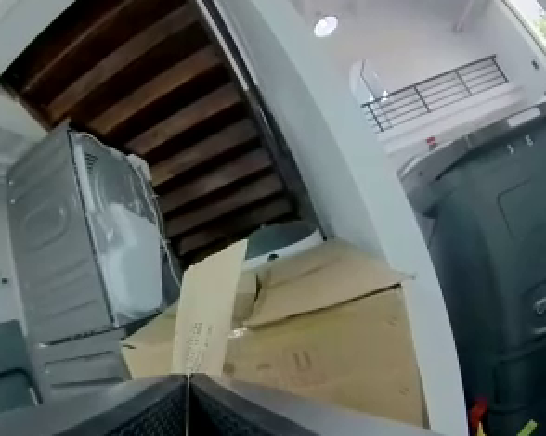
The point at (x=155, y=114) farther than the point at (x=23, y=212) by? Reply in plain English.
78.6 cm behind.

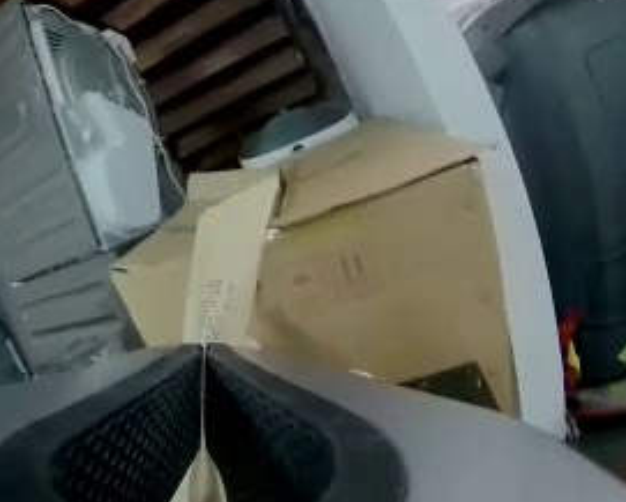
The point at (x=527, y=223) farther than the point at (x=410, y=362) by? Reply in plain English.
13.2 cm behind.

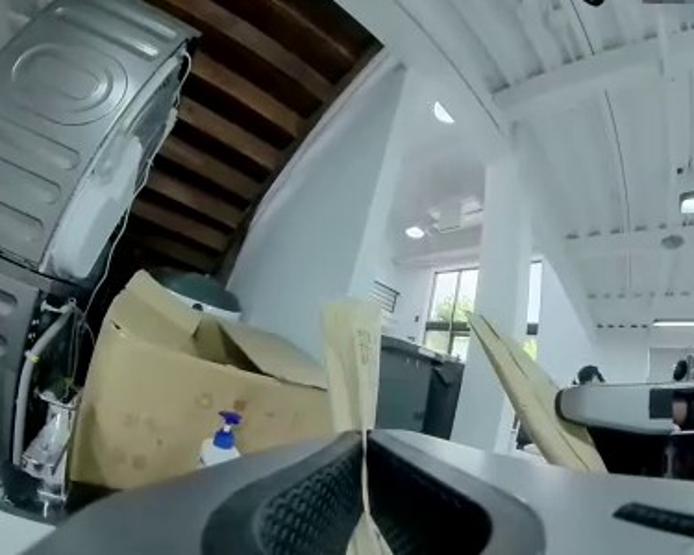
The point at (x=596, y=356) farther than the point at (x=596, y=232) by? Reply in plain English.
185.5 cm behind.

